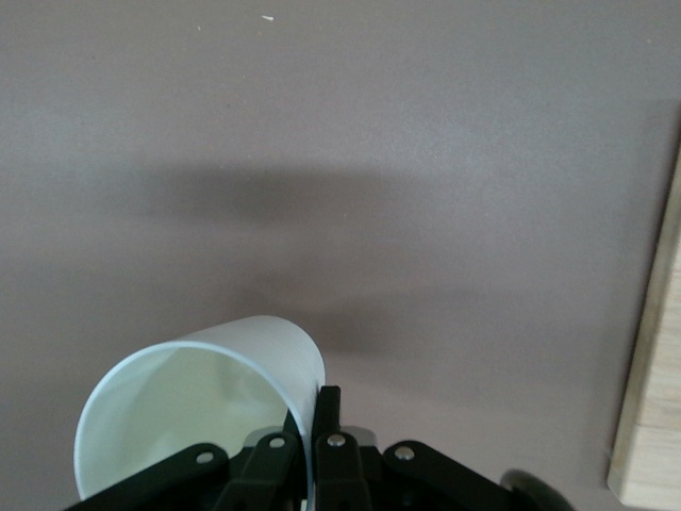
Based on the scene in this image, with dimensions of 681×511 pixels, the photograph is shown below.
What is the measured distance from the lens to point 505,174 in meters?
0.230

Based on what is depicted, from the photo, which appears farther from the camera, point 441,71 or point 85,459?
point 441,71

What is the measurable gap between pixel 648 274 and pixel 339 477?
8.99 inches

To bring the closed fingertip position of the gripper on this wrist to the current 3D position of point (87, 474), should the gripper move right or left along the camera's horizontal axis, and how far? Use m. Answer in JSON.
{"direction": "left", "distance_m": 0.068}

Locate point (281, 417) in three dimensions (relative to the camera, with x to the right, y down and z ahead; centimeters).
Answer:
(-3.0, 7.8, 20.0)

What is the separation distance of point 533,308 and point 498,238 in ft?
0.155

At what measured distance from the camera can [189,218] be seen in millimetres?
248

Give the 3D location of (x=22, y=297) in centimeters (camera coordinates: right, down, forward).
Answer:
(-20.8, 2.6, 26.5)

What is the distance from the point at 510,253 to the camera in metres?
0.238

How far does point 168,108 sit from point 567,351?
277 mm

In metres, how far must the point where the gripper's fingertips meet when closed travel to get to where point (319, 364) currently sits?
0.032

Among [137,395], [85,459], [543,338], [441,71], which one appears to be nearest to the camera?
[85,459]

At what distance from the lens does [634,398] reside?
23.9 cm

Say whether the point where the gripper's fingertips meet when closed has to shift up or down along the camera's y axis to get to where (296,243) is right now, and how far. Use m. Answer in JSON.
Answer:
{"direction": "up", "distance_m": 0.068}

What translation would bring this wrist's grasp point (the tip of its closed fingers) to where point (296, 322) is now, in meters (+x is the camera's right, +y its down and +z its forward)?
(-0.018, -0.020, 0.092)

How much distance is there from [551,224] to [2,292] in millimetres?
344

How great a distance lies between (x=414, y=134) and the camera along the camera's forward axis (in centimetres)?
23.0

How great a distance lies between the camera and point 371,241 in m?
0.243

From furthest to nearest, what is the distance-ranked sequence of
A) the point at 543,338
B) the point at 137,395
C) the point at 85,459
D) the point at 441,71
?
the point at 543,338 → the point at 441,71 → the point at 137,395 → the point at 85,459

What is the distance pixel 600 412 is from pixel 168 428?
0.247 m

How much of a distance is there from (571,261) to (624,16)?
0.427ft

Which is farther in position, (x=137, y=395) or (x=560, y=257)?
(x=560, y=257)

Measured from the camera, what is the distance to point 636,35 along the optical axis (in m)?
0.213

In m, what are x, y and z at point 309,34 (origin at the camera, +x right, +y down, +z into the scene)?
(-0.018, -0.122, 0.224)

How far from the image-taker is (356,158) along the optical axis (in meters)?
0.235

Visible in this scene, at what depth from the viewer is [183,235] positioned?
0.821 feet

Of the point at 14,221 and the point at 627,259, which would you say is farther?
the point at 14,221
